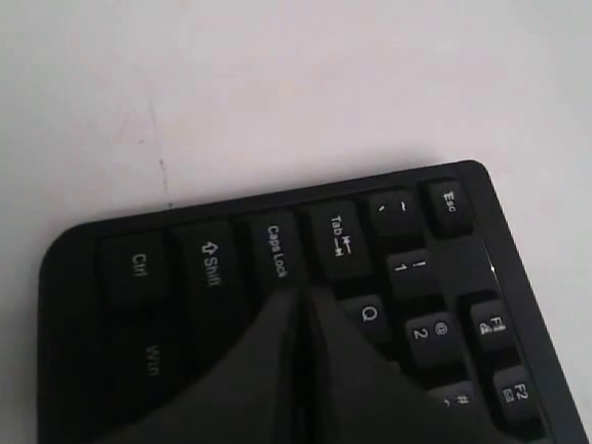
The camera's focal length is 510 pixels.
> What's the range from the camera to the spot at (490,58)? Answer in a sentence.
Judging by eye, the spot at (490,58) is 0.208m from the camera.
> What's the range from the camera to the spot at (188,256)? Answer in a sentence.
Judging by eye, the spot at (188,256) is 0.138m from the camera.
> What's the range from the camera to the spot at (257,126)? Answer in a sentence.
Judging by eye, the spot at (257,126) is 0.175m from the camera.
